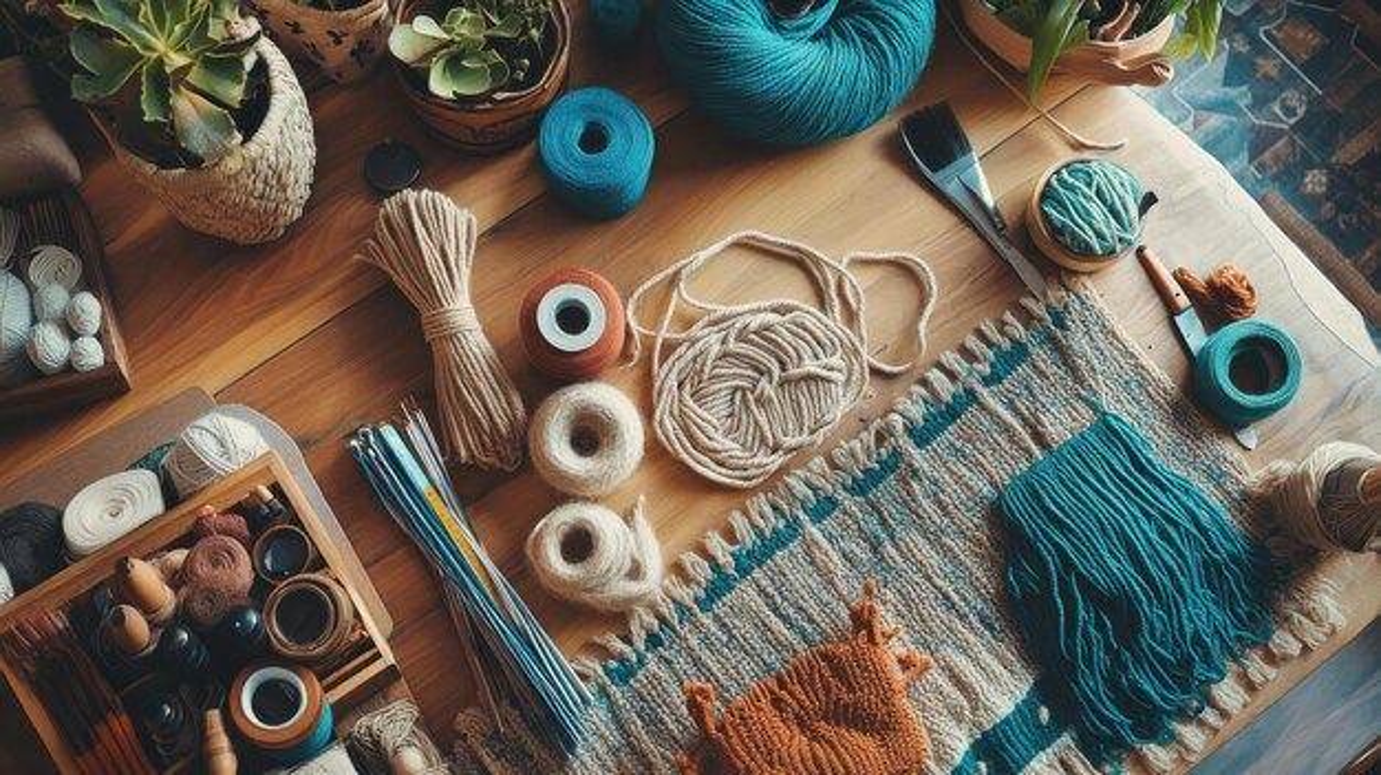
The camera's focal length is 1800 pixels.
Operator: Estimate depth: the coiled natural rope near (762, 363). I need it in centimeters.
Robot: 99.9 centimeters
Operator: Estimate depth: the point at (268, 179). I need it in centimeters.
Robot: 95.5 centimeters
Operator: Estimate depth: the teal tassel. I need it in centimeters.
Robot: 97.2 centimeters
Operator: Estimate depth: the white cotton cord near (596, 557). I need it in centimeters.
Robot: 93.9 centimeters
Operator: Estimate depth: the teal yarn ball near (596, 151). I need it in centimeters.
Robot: 101.2 centimeters
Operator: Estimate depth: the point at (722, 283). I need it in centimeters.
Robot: 102.3 centimeters
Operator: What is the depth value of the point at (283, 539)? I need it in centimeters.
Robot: 89.9 centimeters
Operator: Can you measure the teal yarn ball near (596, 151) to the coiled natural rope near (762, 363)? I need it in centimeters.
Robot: 15.1 centimeters
